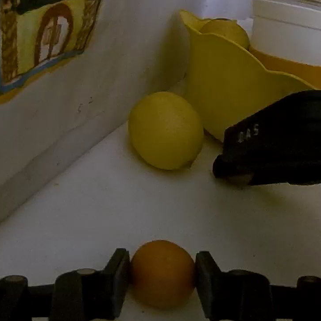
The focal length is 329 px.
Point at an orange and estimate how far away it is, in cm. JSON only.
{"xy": [162, 278], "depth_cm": 13.6}
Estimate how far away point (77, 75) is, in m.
0.169
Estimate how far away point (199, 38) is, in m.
0.249
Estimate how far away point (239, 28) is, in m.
0.280
